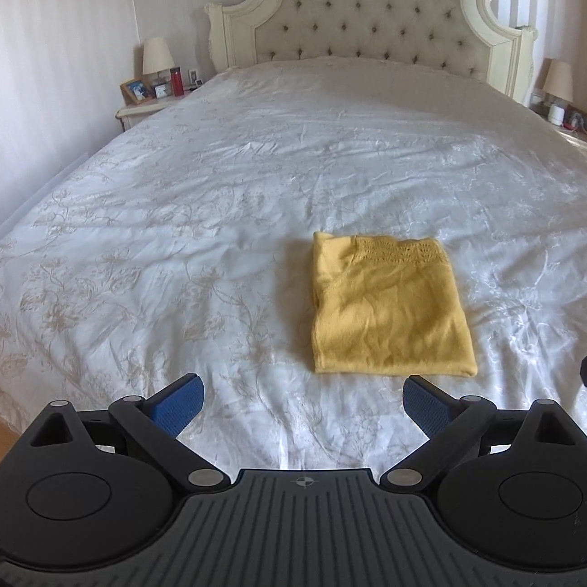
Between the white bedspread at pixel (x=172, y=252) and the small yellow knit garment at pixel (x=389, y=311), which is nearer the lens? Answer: the small yellow knit garment
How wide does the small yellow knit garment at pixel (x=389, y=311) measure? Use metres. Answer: 0.184m
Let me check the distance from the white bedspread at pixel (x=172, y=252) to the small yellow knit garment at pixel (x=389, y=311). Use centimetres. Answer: 33.9cm
